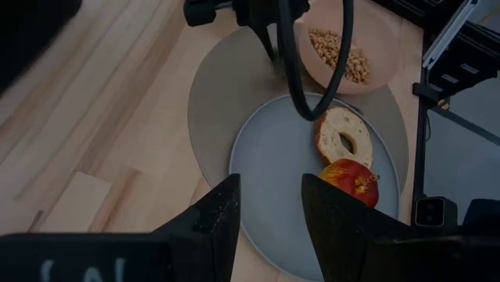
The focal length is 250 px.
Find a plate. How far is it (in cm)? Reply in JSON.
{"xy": [275, 156], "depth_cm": 36.9}
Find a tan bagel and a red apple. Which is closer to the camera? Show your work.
Tan bagel: pixel (339, 122), depth ≈ 39.4 cm
Red apple: pixel (346, 173), depth ≈ 30.3 cm
Depths: 30.3 < 39.4
Closer: red apple
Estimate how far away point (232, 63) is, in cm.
40.1
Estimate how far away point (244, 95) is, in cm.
38.9
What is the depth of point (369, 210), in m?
0.072
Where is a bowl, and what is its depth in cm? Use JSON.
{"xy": [373, 37], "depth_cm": 45.2}
